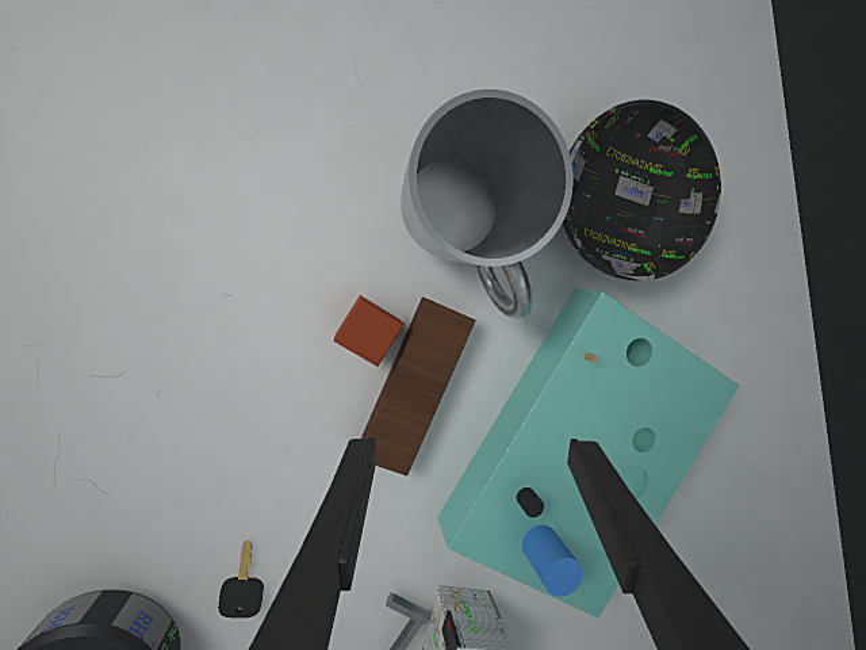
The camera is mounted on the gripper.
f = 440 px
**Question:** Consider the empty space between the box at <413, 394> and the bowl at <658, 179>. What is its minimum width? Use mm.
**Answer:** 76

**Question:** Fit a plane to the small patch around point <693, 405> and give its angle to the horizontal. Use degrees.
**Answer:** 0

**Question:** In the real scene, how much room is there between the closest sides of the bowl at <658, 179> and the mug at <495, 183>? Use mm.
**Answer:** 25

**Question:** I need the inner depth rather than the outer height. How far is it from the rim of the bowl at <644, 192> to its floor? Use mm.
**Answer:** 28

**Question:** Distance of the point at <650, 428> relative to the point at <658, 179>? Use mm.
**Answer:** 170

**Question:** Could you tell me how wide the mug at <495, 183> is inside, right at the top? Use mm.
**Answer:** 71

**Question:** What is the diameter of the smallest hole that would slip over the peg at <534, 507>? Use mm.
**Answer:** 13

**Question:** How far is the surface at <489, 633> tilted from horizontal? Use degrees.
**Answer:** 90

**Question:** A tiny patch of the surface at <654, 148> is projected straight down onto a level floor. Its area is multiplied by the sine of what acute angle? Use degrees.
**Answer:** 52

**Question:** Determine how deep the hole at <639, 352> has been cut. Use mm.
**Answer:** 21

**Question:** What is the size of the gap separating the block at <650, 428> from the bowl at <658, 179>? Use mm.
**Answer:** 12

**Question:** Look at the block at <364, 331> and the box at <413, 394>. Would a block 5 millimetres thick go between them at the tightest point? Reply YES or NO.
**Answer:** YES

